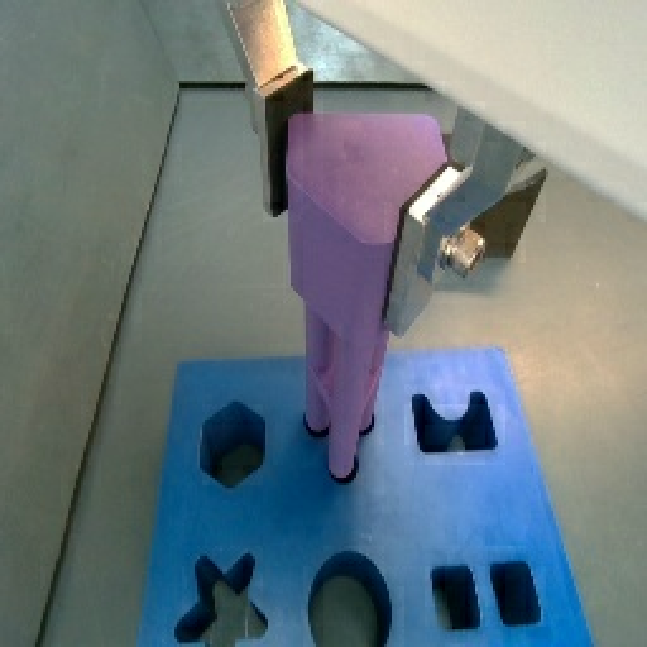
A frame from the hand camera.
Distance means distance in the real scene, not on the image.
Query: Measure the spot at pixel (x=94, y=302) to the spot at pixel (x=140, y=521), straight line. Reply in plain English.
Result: About 143 millimeters apart.
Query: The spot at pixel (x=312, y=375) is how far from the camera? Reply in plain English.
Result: The spot at pixel (x=312, y=375) sits about 212 millimeters away.
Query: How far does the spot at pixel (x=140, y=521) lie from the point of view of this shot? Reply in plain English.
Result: About 268 millimeters.
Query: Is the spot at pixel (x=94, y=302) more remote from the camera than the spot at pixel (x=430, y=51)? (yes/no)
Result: Yes
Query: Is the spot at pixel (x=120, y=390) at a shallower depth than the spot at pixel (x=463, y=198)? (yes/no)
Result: No
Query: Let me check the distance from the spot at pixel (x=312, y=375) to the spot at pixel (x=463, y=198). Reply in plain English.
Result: 124 millimeters or so.
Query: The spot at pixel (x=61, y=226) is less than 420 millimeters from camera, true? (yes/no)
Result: Yes
